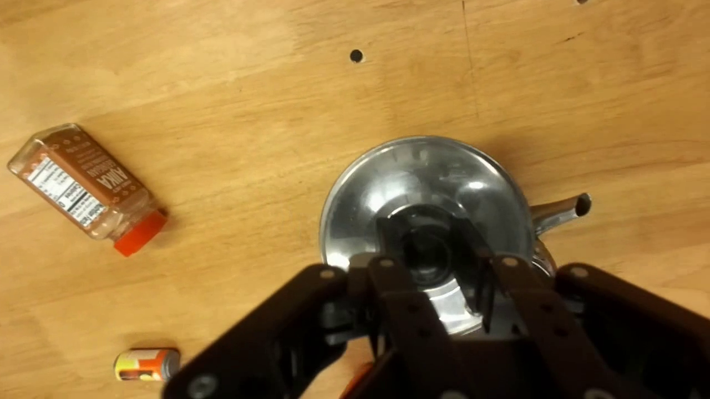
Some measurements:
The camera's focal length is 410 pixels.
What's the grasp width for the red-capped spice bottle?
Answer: 5.6 cm
